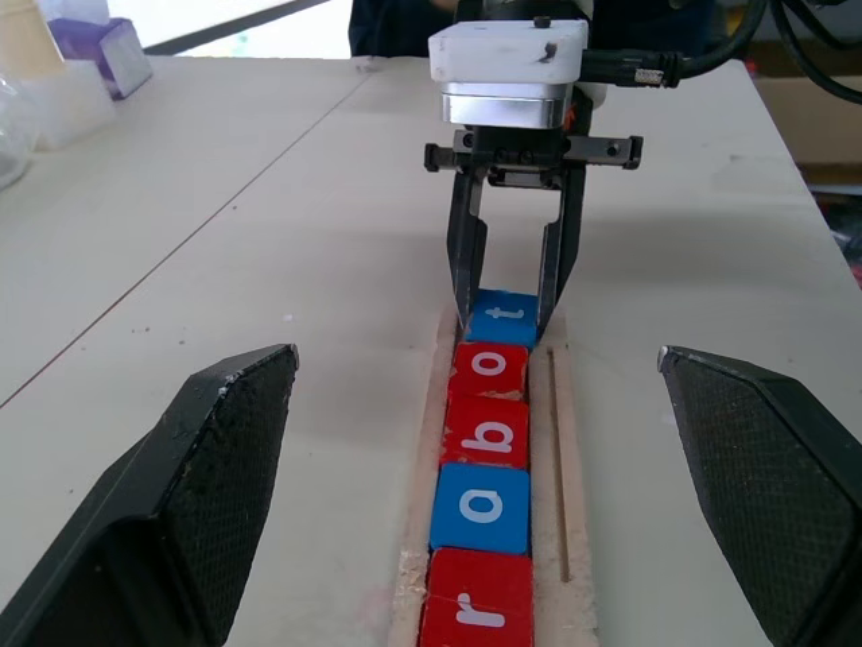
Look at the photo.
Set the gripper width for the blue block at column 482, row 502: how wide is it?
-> 3.1 centimeters
